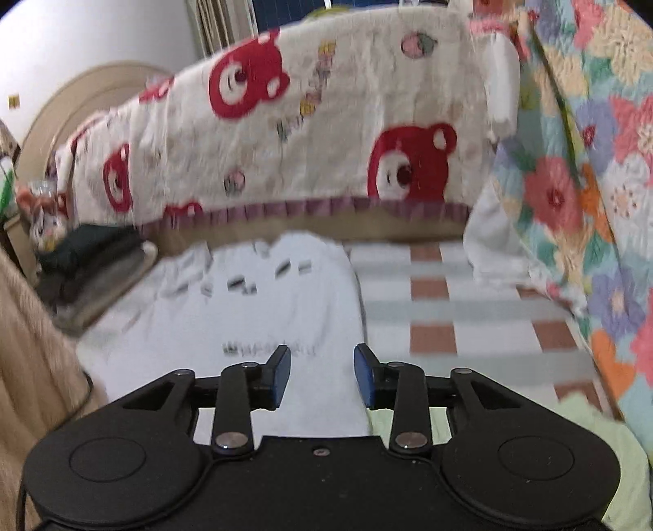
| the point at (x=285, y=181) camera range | 70.0 centimeters |
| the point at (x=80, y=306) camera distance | 59.2 centimeters |
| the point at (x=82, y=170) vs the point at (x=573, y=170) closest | the point at (x=573, y=170) |
